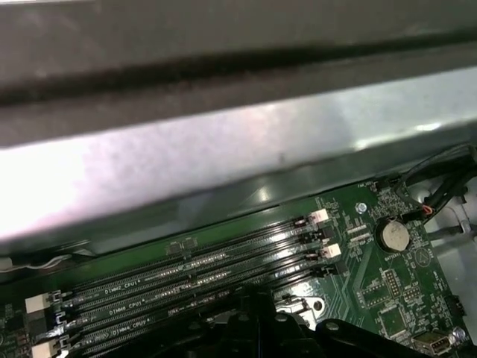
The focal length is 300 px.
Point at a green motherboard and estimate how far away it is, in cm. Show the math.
Location: (353, 240)
Edge pixels: (62, 269), (440, 268)
Size in the image = sqrt((440 - 62)^2 + (269 - 268)^2) = 378 px
True size ≈ 23.5 cm
Distance = focal length * true size / size in the image = 300 * 23.5 / 378 = 18.7 cm
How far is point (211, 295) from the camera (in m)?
0.16
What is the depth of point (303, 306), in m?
0.17
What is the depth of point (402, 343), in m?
0.18
